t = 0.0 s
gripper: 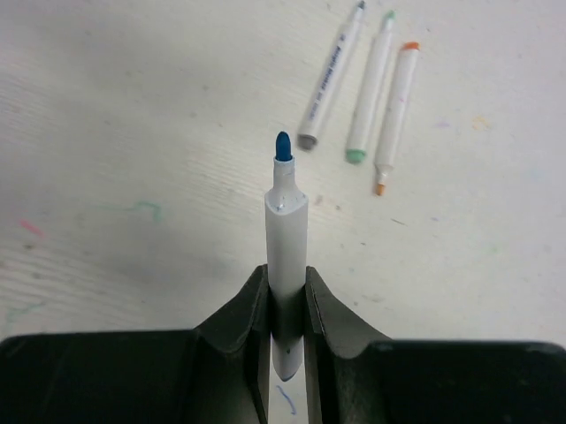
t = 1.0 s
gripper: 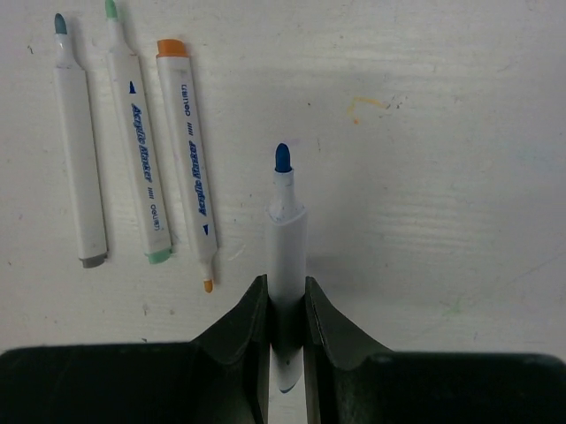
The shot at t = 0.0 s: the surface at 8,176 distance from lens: 18 centimetres
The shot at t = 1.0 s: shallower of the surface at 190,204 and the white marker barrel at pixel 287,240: the white marker barrel at pixel 287,240
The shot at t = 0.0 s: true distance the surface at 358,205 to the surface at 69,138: 18 centimetres
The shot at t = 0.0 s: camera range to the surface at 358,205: 24 centimetres
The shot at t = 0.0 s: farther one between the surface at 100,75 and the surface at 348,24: the surface at 348,24
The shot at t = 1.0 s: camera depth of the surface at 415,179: 15 centimetres
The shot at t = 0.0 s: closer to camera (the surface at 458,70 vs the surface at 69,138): the surface at 69,138
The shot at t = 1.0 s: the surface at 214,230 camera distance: 16 centimetres
